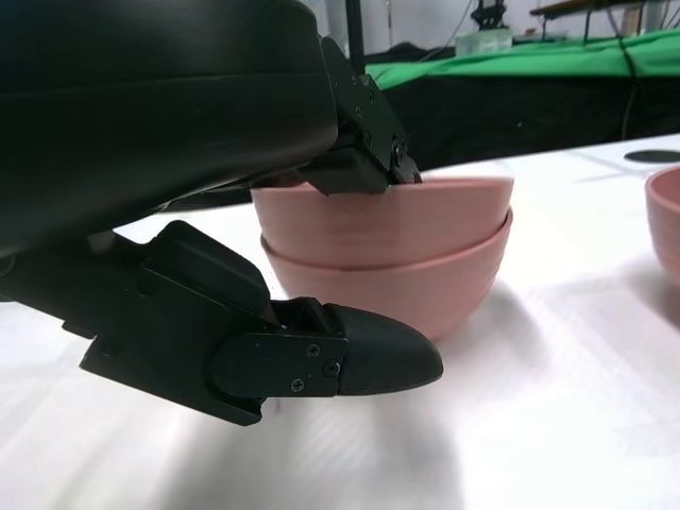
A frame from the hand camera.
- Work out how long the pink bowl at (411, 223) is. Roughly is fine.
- My estimate is 97mm.
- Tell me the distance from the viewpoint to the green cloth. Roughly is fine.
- Somewhere near 732mm.
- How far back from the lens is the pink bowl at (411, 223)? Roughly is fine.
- I'd say 143mm.
